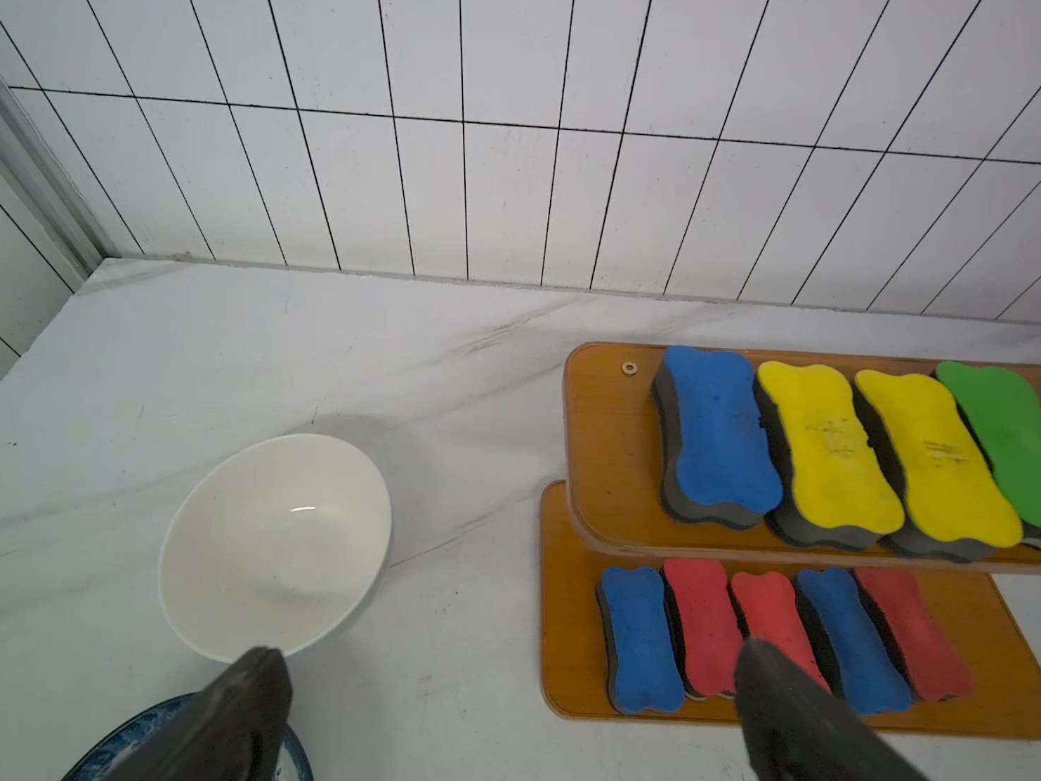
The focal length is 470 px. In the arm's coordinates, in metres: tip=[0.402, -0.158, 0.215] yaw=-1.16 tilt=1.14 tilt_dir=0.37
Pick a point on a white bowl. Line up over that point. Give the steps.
White bowl: at (274, 546)
Going straight down, the gripper lands at: (472, 744)
Error right in the image ≈ -0.129 m
Error up in the image ≈ 0.097 m
Image right, in the arm's axes = (cos(yaw), sin(yaw)) = (cos(-1.16), sin(-1.16)) = (0.399, -0.917)
Image up, in the arm's axes = (-sin(yaw), cos(yaw)) = (0.917, 0.399)
Move = error right × image right + error up × image up = -0.129 × (0.399, -0.917) + 0.097 × (0.917, 0.399) = (0.037, 0.157) m
New position = tip + move = (0.402, -0.158) + (0.037, 0.157) = (0.439, -0.001) m
Distance to move = √(0.037² + 0.157²) = 0.161 m
Lined up already (within 0.02 m)? 0.161 ≥ 0.02, so no
